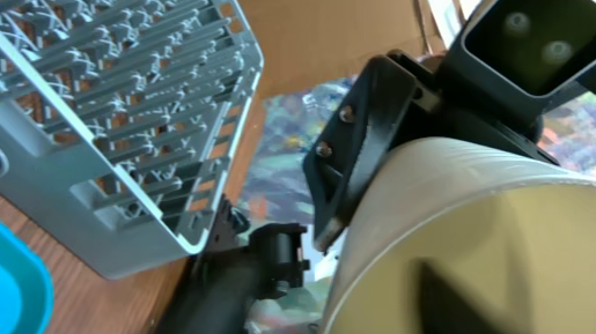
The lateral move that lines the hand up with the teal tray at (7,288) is 26.4 centimetres left.
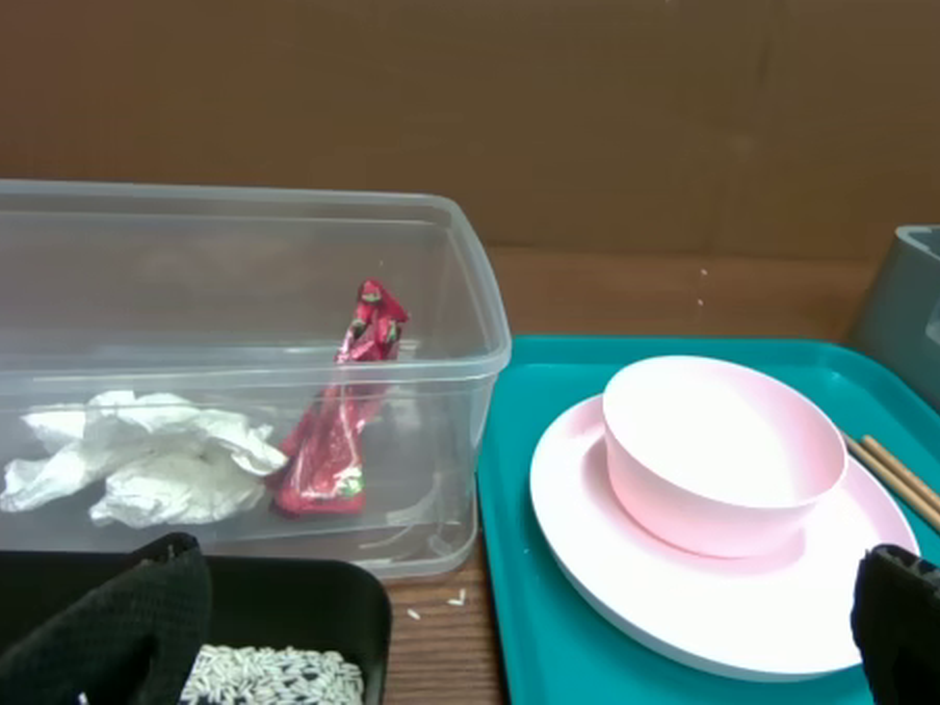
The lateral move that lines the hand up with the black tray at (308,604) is 8.2 centimetres left.
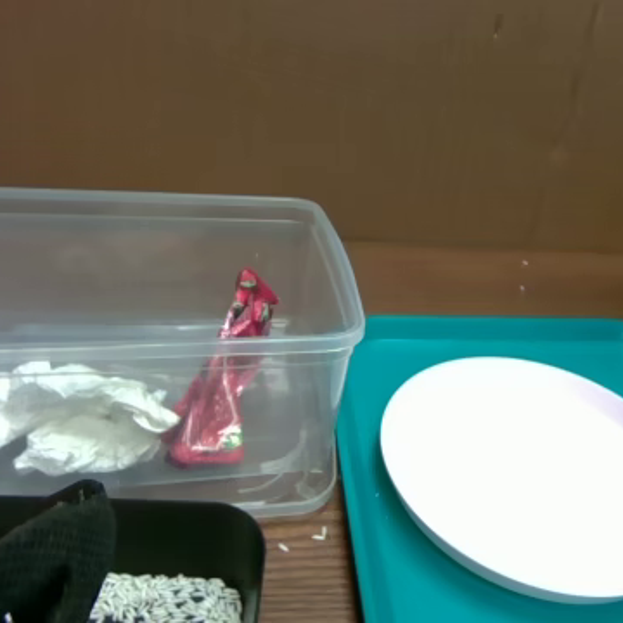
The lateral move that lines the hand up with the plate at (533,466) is 9.0 centimetres right.
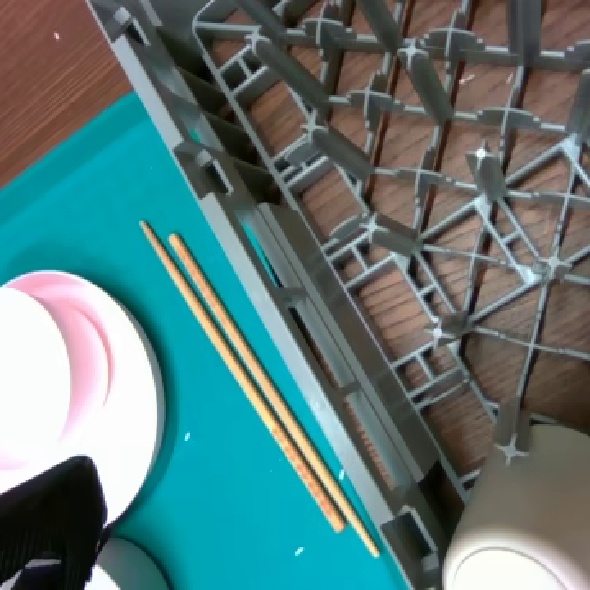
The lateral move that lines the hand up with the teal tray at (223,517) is 8.6 centimetres left.
